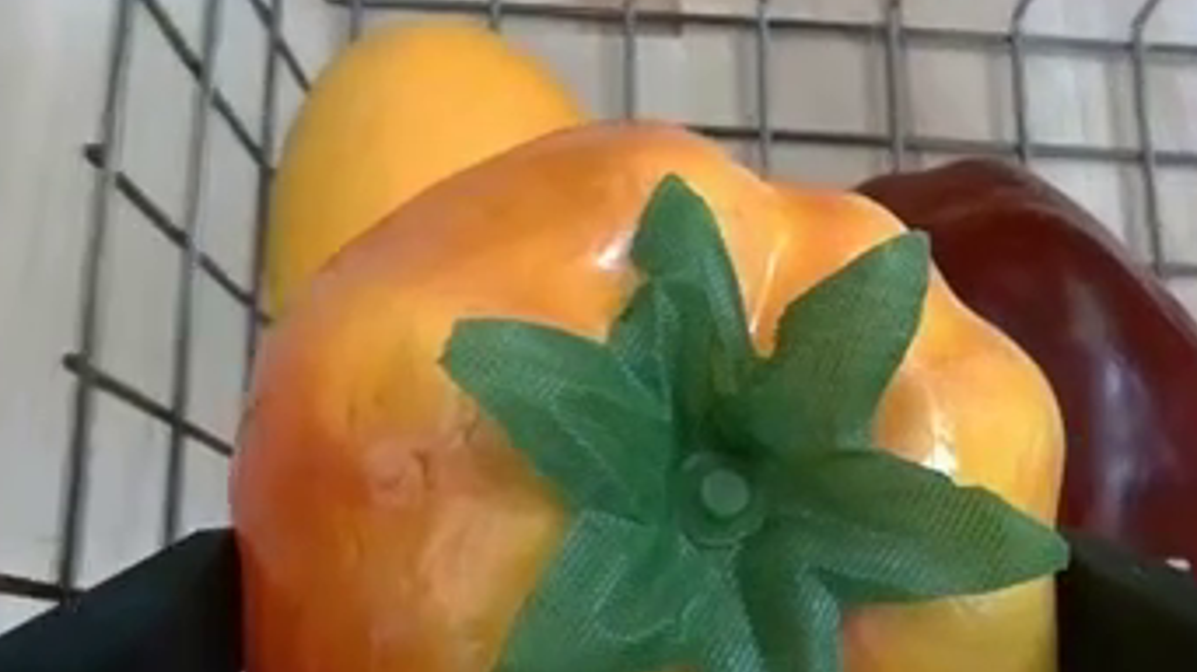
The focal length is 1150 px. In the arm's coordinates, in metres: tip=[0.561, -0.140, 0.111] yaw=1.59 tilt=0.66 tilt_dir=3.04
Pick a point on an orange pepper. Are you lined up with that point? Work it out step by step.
Orange pepper: pixel (652, 526)
Where the gripper would land if lowered vertically: (671, 594)
Offset right in the image ≈ -0.006 m
Offset up in the image ≈ 0.001 m
Image right, in the arm's axes = (cos(yaw), sin(yaw)) = (cos(1.59), sin(1.59)) = (-0.019, 1.000)
Image up, in the arm's axes = (-sin(yaw), cos(yaw)) = (-1.000, -0.019)
Move = offset right * image right + offset up * image up = -0.006 * (-0.019, 1.000) + 0.001 * (-1.000, -0.019) = (-0.001, -0.006) m
Target = tip + move = (0.561, -0.140) + (-0.001, -0.006) = (0.560, -0.146) m
Distance to move = sqrt((-0.001)^2 + (-0.006)^2) = 0.006 m
Lined up (within 0.02 m)? 0.006 < 0.02, so yes
